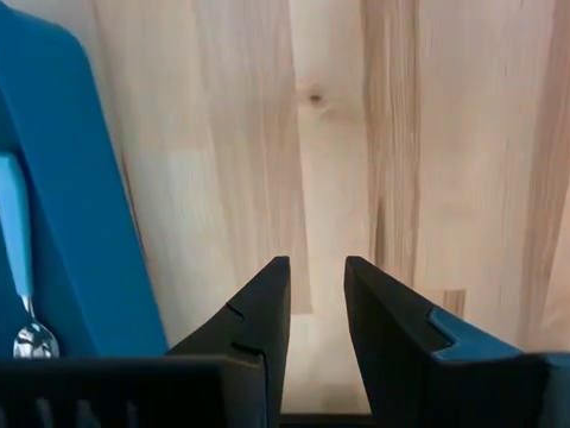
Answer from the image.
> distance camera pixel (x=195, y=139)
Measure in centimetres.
19.5 cm
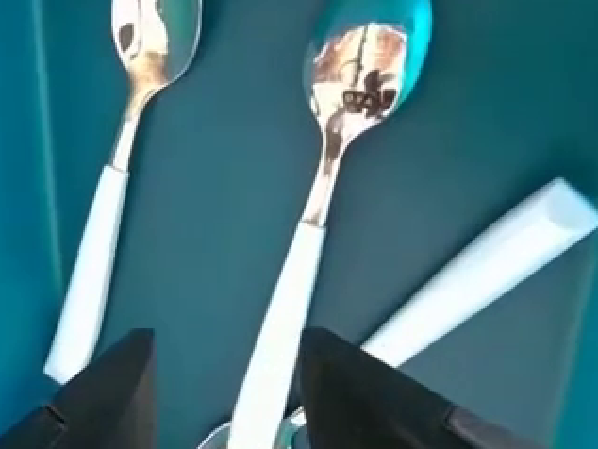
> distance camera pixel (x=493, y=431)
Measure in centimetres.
7.4 cm
